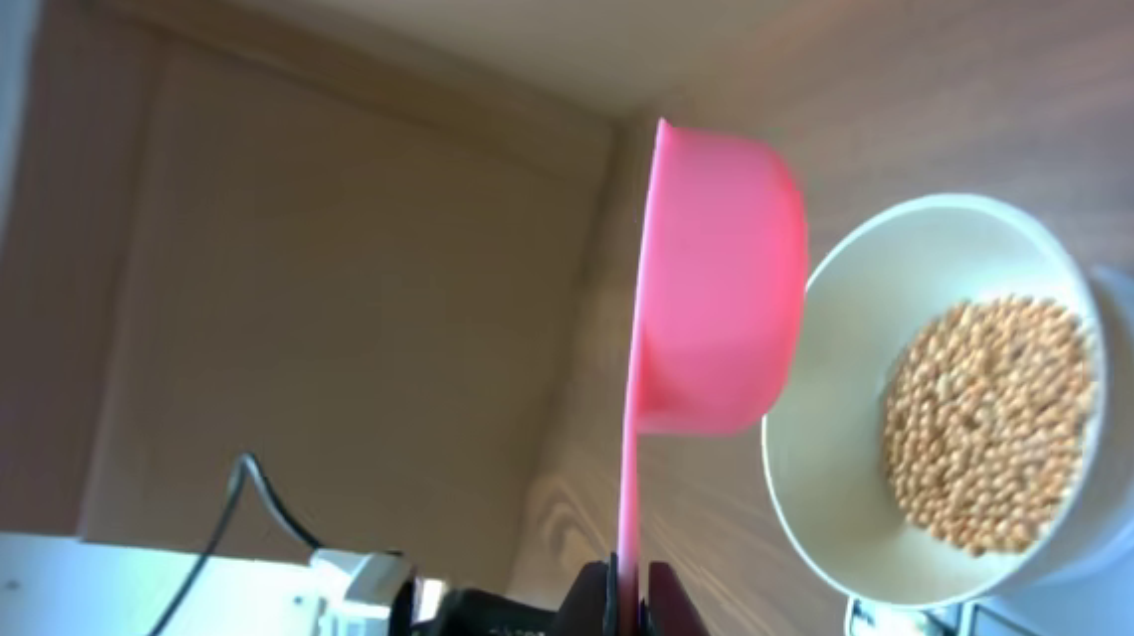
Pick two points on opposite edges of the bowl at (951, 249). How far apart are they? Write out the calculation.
True size ≈ 15.8 cm
Edges: (877, 600), (1004, 203)
Size in the image = √((1004 − 877)² + (600 − 203)²) = 417 px
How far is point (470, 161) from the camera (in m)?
0.93
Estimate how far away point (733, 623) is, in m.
0.49
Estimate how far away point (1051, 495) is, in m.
0.25
